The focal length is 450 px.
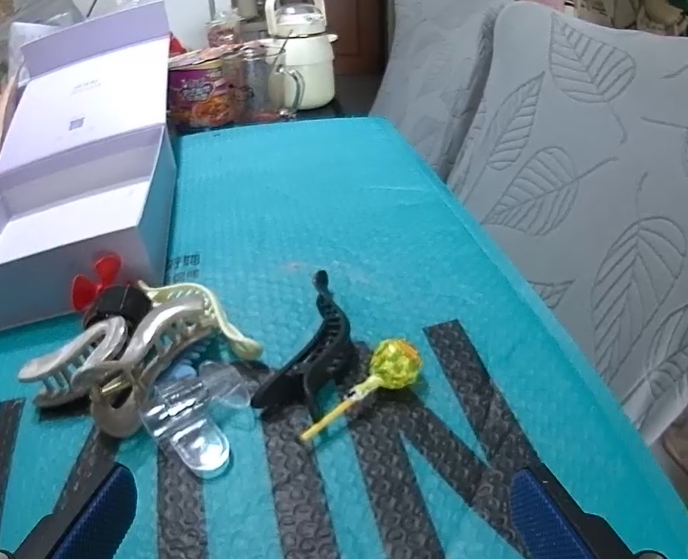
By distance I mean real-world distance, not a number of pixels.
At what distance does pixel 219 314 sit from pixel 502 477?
0.182m

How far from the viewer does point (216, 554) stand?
16.8cm

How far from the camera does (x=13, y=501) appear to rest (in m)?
0.178

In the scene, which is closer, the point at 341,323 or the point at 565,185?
the point at 341,323

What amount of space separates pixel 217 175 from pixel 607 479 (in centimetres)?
44.0

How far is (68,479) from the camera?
193mm

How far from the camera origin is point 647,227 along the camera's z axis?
0.327 meters

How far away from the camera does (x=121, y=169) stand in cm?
45.5

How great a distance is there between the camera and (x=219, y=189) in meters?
0.439

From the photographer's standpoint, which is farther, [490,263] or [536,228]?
[536,228]

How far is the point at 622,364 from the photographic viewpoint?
330 millimetres

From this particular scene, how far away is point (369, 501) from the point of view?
0.624ft

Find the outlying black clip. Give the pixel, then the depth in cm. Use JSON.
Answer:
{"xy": [308, 356], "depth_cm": 24.3}

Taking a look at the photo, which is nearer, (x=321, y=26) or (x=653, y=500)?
(x=653, y=500)

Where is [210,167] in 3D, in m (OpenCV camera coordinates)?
(-0.146, -0.126, 0.478)

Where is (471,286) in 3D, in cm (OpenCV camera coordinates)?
(8.8, 0.4, 30.5)

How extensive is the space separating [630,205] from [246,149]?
1.322ft

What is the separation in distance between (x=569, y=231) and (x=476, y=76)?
0.374 meters
